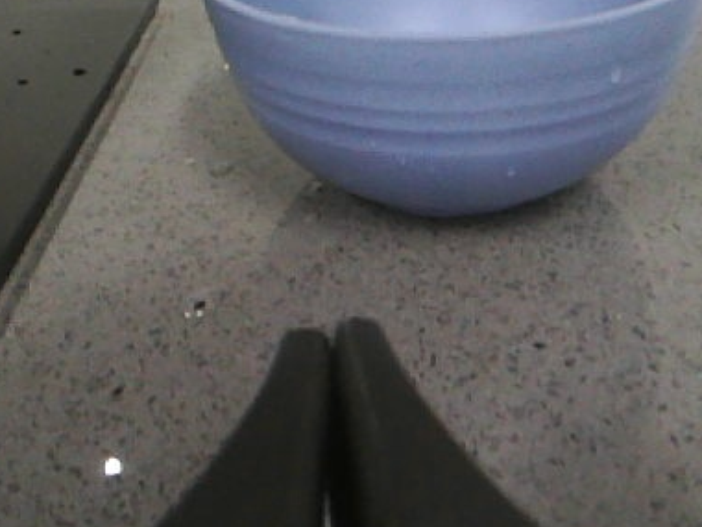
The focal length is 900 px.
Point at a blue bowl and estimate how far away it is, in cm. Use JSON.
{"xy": [459, 45], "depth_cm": 20.2}
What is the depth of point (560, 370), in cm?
21.3
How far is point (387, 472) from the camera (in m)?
0.08
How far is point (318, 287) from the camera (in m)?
0.25
